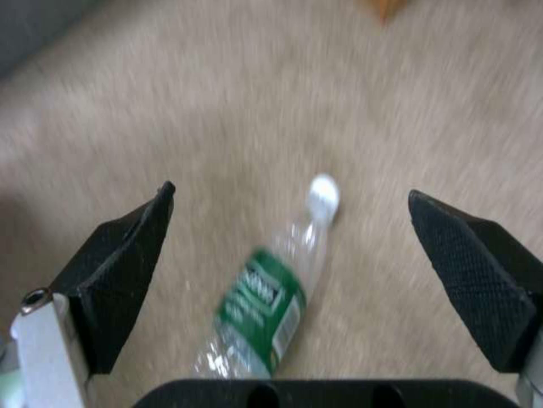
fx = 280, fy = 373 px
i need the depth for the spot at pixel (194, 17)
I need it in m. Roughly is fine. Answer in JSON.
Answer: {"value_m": 0.43}
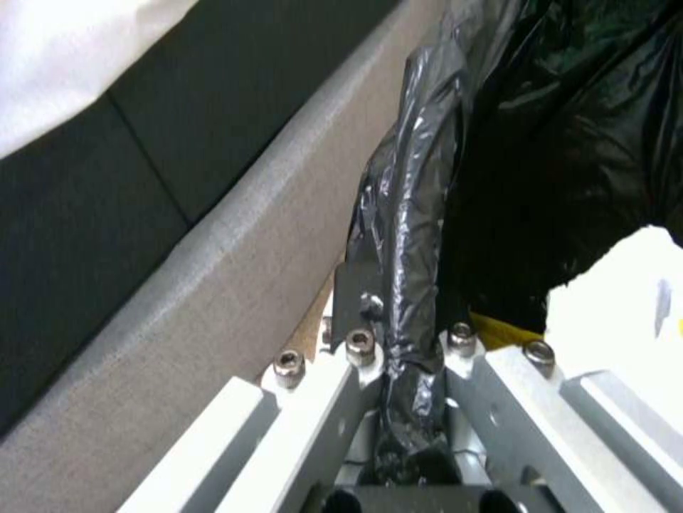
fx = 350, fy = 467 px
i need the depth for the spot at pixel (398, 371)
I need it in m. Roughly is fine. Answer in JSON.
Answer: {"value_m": 0.10}
